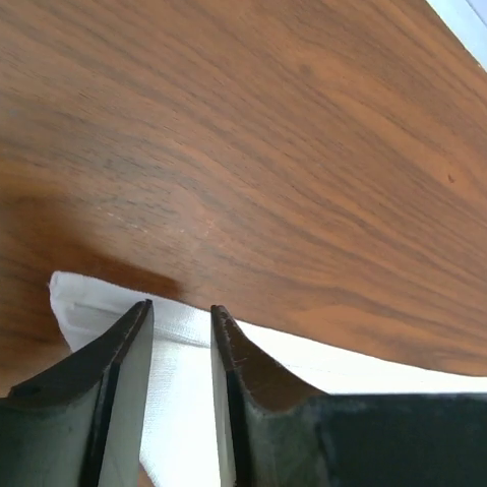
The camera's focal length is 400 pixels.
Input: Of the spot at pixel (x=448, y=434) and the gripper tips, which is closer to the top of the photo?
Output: The gripper tips are nearer the top of the photo than the spot at pixel (x=448, y=434).
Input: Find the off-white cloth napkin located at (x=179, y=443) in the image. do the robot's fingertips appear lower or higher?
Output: In the image, the robot's fingertips appear higher than the off-white cloth napkin located at (x=179, y=443).
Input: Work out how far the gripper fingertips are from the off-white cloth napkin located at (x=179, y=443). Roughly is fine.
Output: Around 7cm, I'd say.
